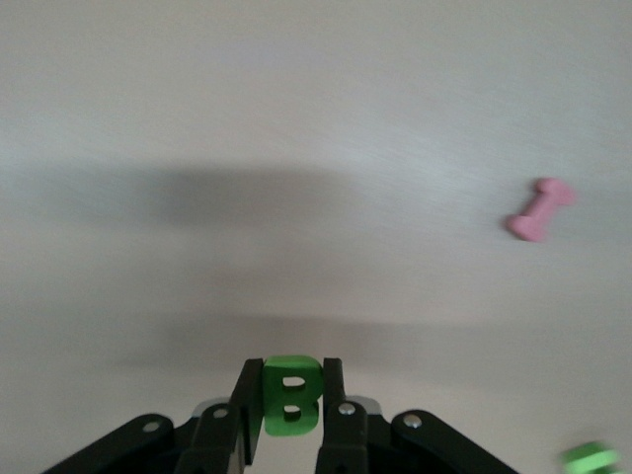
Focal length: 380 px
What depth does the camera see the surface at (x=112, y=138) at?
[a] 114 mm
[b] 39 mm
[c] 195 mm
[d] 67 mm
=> [c]
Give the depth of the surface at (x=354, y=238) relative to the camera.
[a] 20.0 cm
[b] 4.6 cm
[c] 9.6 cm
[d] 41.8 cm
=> [a]
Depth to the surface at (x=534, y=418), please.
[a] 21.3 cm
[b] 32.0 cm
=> [a]
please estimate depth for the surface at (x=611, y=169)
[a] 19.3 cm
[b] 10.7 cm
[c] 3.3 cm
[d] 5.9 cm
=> [a]
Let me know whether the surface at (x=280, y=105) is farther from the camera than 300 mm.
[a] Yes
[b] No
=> [b]
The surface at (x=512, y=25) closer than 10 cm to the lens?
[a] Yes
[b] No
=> [b]
